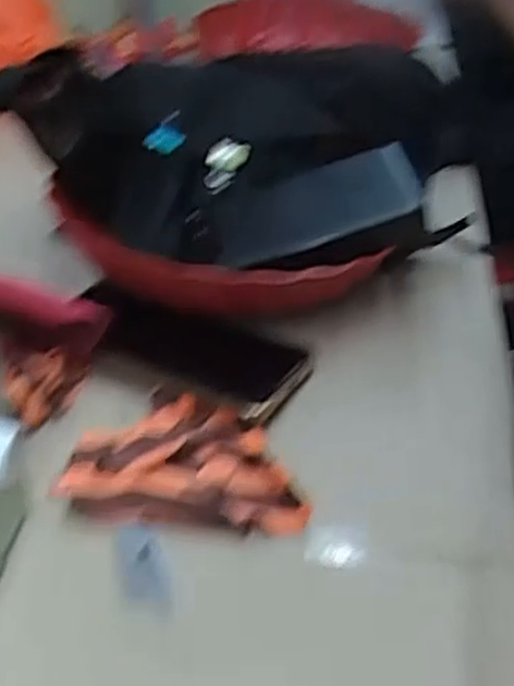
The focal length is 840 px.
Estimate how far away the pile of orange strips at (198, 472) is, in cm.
44.5
